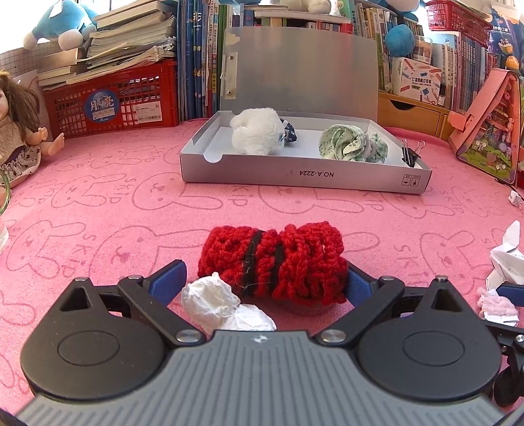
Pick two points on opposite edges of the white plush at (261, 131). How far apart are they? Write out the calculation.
True size ≈ 7.1 cm
Edge pixels: (232, 133), (285, 130)
Size in the image = √((285 - 232)² + (133 - 130)²) = 53 px
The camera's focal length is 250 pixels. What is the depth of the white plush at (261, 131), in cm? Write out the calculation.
Distance = focal length · true size / size in the image = 250 · 7.1 / 53 = 33.5 cm
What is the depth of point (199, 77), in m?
0.43
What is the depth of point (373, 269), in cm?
16.8
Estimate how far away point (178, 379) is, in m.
0.04
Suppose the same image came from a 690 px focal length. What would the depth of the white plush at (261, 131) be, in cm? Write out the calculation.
Distance = focal length · true size / size in the image = 690 · 7.1 / 53 = 92.4 cm
